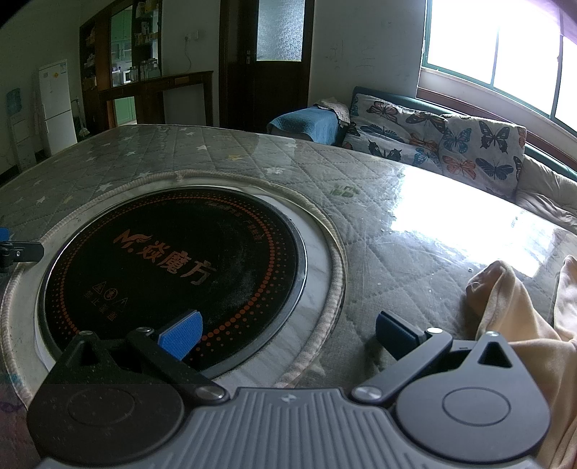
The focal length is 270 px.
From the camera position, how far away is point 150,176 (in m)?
0.305

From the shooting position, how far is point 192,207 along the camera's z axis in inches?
10.05

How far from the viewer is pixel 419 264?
0.655ft

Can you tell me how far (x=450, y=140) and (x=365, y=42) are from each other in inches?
35.89

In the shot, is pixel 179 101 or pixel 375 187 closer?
pixel 375 187

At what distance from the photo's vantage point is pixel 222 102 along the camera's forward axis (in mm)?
2175

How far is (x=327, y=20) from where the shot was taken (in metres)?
1.393

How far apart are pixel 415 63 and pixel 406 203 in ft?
5.808

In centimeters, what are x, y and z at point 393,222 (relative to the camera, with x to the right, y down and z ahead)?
(10.2, -2.6, 24.8)

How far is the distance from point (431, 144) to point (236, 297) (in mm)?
1594

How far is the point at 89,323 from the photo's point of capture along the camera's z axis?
14.0 centimetres

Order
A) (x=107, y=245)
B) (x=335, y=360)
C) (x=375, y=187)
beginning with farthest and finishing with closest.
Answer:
1. (x=375, y=187)
2. (x=107, y=245)
3. (x=335, y=360)

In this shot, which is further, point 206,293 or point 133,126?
point 133,126

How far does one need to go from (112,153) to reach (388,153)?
4.347 ft

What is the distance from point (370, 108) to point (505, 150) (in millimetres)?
904

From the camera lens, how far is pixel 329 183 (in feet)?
1.006

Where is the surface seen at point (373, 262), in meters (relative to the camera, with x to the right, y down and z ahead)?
(0.064, 0.011, 0.199)

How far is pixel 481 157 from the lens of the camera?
1213 mm

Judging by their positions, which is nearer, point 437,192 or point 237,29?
point 437,192

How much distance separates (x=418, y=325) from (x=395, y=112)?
1605 mm

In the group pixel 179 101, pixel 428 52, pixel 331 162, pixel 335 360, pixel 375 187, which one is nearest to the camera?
pixel 335 360

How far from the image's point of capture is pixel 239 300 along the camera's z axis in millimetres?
169

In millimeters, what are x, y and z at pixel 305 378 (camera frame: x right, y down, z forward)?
(8, 67, 126)
